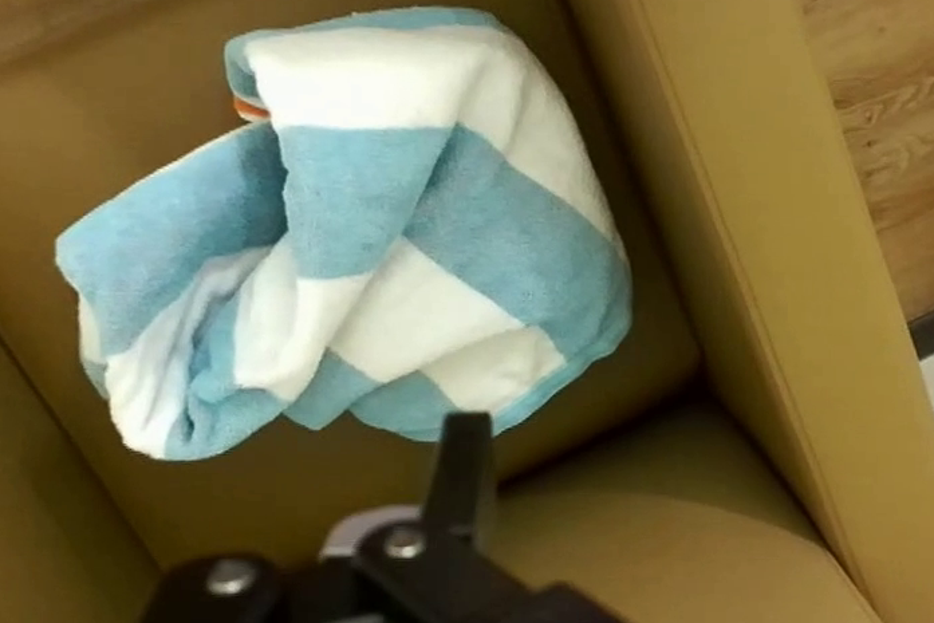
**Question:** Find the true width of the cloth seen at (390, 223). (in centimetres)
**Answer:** 38.9 centimetres

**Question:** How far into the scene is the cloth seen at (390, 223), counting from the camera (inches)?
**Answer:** 26.0 inches

